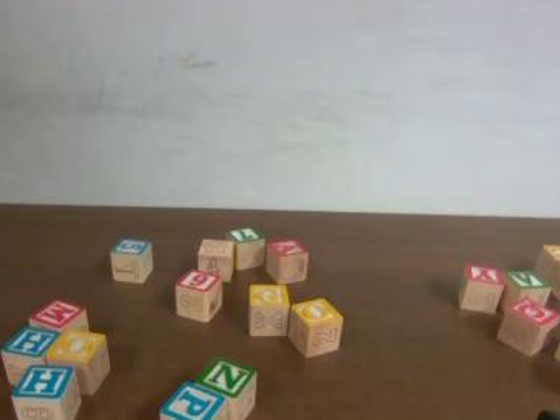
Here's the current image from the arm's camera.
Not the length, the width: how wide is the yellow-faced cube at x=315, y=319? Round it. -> Around 0.04 m across.
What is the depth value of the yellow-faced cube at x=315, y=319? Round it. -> It's roughly 0.38 m from the lens.
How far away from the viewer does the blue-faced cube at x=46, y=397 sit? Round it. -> Looks like 0.30 m.
